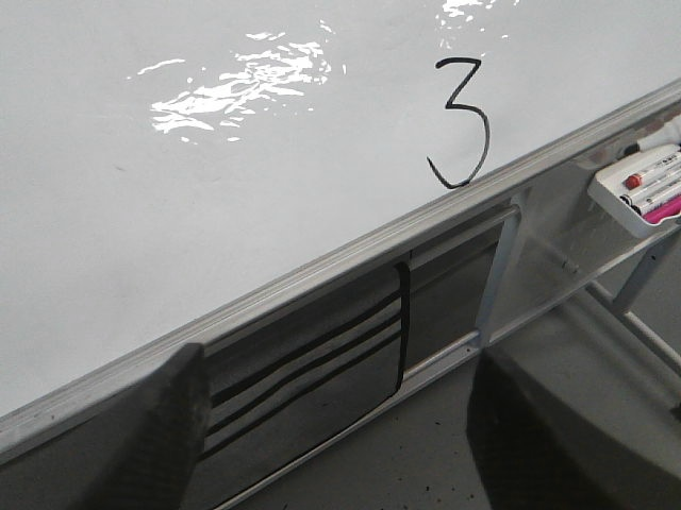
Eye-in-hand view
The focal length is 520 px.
Input: Work out how far the spot at (391, 373) is from the camera's viewpoint.
A: 2146 millimeters
B: 629 millimeters
C: 1162 millimeters
Output: B: 629 millimeters
Input: Say which is nearer to the lens: the spot at (134, 383) or the spot at (339, 278).
A: the spot at (339, 278)
B: the spot at (134, 383)
Output: B: the spot at (134, 383)
Input: Check the photo: how much farther is the spot at (256, 255) than the spot at (160, 420)?
A: 253 millimeters
B: 161 millimeters
C: 627 millimeters
D: 398 millimeters
Output: A: 253 millimeters
Input: I want the one farther from the camera, the spot at (105, 148) or the spot at (94, 427).
A: the spot at (105, 148)
B: the spot at (94, 427)
Output: A: the spot at (105, 148)
Input: How far apart, point to point, are the spot at (105, 148) and the spot at (256, 255)?
A: 230 millimeters
B: 108 millimeters
C: 157 millimeters
D: 336 millimeters
Output: B: 108 millimeters
